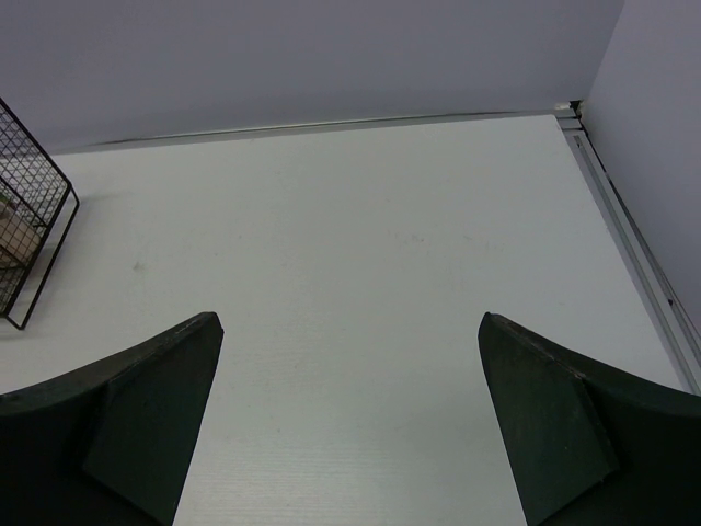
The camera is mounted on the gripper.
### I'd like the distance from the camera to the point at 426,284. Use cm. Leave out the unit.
51.7

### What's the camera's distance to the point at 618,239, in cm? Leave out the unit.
53.9

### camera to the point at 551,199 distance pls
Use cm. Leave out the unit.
57.5

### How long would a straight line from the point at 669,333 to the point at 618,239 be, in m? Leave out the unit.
0.130

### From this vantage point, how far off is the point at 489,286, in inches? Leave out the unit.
19.9

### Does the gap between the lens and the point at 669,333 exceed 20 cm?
yes

